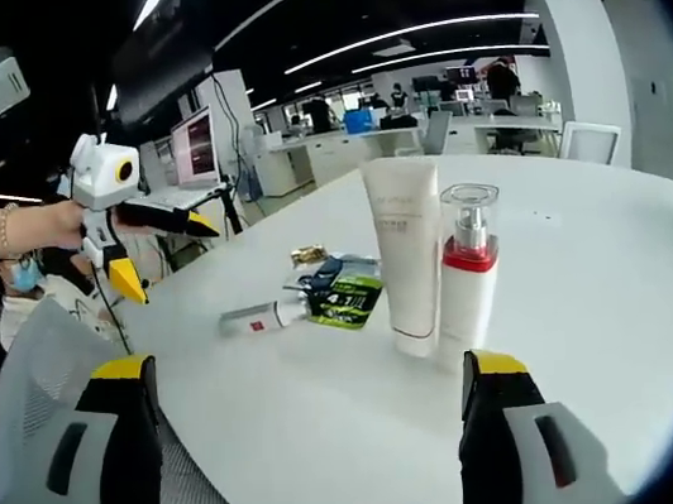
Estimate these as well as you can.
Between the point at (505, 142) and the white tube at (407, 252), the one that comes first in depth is the white tube at (407, 252).
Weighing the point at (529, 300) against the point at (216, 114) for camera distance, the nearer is the point at (529, 300).
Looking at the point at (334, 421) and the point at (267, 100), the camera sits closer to the point at (334, 421).
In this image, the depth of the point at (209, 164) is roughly 0.69 m.
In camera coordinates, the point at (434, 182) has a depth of 0.17 m.
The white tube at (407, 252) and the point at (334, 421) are 0.16 m apart.
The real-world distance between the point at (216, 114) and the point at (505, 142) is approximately 4.37 m.
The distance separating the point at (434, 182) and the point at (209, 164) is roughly 0.71 m.
